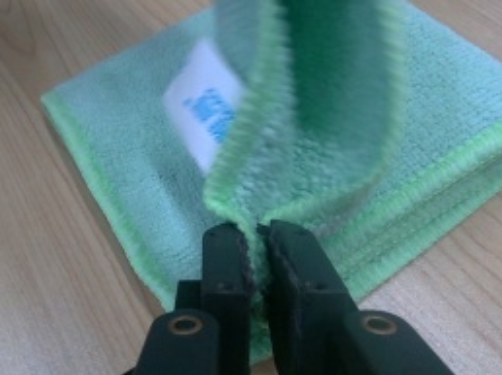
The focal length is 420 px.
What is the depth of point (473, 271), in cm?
11.8
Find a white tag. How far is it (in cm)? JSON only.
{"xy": [205, 92], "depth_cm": 10.5}
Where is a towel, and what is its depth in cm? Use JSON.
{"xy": [388, 129], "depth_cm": 9.5}
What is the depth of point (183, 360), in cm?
6.0
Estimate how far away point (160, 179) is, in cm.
13.8
